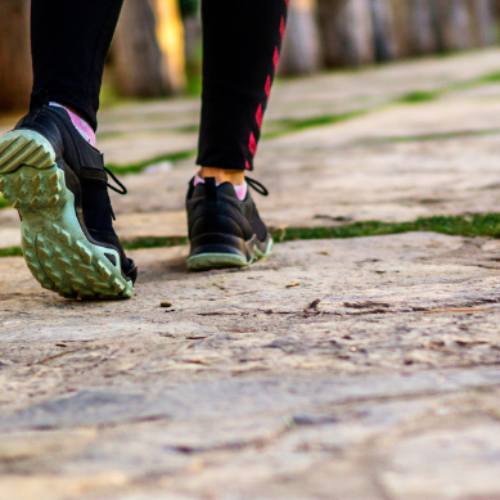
Q1. Estimate the distance between the camera and the black sneaker at 62,206. Use m.
A1. 2.17

Q2. What depth would a depth sensor at the camera report for the spot at pixel 232,176, in m?
A2. 2.46

Q3. So is the spot at pixel 262,52 further from the camera than 5m, would you say?
A3. No.

Q4. What's the range from the camera to the spot at pixel 67,140, in m?
A4. 2.20

Q5. what is distance between the black sneaker at 62,206 and the spot at pixel 262,52
Use m.
A5. 0.43

Q6. What depth does the camera see the spot at pixel 98,242 at, in m?
A6. 2.22

Q7. Kindly provide the distance between the spot at pixel 98,242 and the spot at pixel 232,176. Use m.
A7. 0.30

